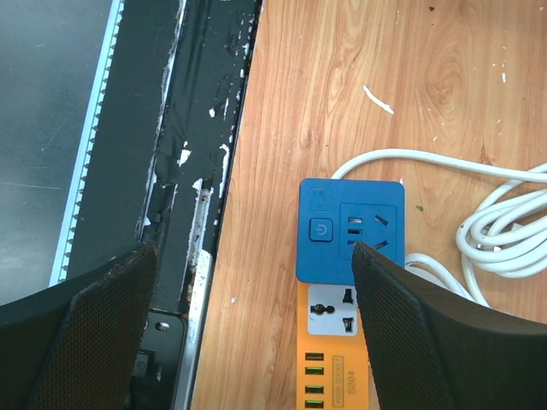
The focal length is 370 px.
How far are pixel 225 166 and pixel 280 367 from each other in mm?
165

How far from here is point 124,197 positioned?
30.1cm

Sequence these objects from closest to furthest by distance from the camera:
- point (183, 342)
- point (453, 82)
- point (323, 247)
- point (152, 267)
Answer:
point (152, 267), point (323, 247), point (183, 342), point (453, 82)

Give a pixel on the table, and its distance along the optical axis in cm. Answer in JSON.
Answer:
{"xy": [320, 85], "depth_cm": 31.0}

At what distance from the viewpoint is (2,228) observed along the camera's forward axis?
0.993ft

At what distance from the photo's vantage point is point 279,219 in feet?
0.98

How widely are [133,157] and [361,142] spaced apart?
7.44 inches

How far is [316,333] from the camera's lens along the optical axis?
0.831 feet

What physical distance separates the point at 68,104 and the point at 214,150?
134 mm

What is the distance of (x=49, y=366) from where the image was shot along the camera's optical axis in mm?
77

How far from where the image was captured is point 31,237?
30.1 centimetres

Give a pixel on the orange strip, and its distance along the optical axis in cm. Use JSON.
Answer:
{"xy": [328, 346], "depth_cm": 25.3}

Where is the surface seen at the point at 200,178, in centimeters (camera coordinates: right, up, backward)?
(-6.1, 2.2, -30.4)

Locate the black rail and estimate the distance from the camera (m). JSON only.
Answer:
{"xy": [200, 128], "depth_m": 0.309}

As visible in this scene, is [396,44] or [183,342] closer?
[183,342]

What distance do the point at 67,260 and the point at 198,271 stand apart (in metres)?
0.11

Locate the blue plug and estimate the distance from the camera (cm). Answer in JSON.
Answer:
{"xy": [341, 218], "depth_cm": 20.4}

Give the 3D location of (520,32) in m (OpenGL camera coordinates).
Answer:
(0.209, 0.145, -0.309)

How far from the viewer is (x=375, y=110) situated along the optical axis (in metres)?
0.31

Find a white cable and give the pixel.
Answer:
(525, 213)

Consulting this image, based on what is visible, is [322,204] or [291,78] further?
[291,78]

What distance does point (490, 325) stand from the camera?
0.219 feet
